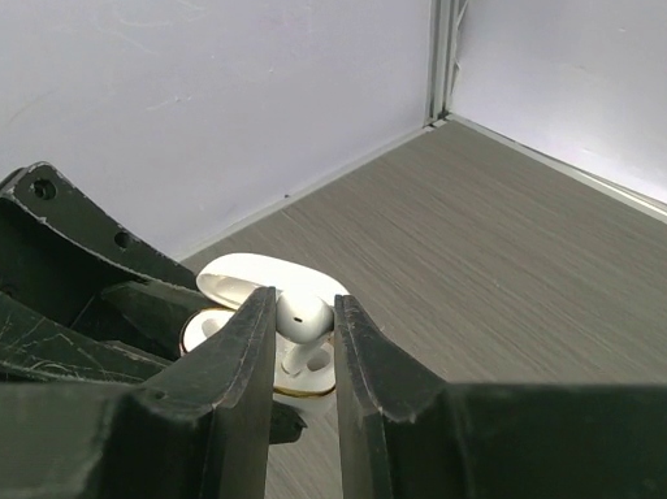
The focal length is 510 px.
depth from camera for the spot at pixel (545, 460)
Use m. Looks like 0.031 metres.
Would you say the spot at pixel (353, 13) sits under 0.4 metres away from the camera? No
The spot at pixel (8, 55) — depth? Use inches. Depth: 18.5 inches.
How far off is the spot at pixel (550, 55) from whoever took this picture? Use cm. Around 70.4 centimetres.
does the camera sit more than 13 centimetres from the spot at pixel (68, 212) Yes
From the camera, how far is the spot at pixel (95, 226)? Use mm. Its depth is about 178 millimetres.
